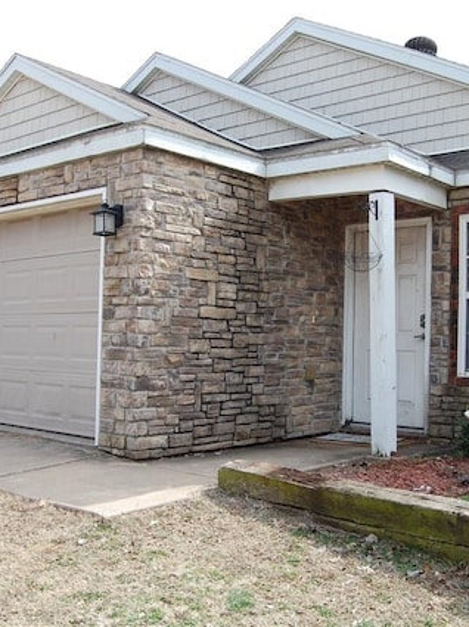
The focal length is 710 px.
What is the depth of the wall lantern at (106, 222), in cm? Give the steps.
Edge pixels: (105, 203), (105, 237)
Physical span ≈ 30.1 cm
Apparent span = 237 - 203 = 34 px
Distance = focal length * physical span / apparent span = 710 * 30.1 / 34 = 628.6 cm
